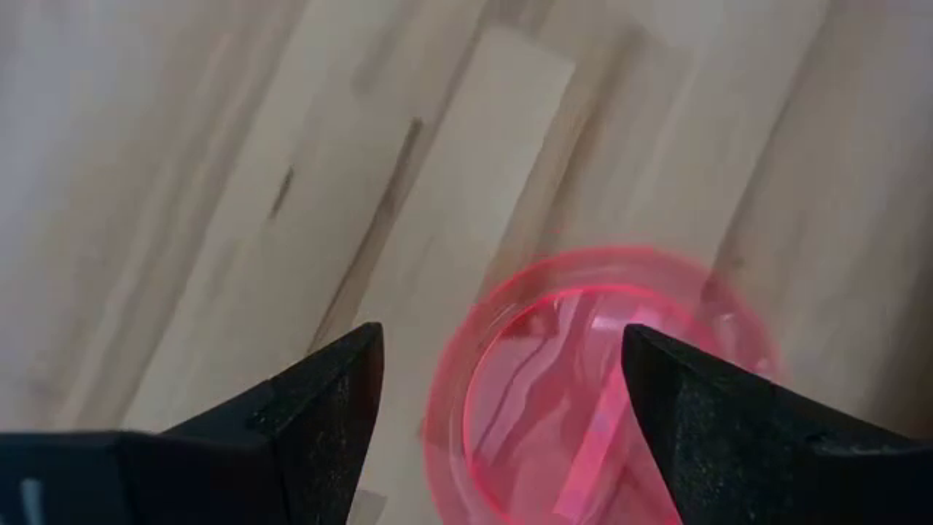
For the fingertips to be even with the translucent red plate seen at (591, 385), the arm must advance 7.9 cm.
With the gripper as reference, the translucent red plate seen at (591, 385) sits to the right.
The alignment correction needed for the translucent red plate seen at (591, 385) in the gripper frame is 4.3 cm to the right and 6.3 cm down.
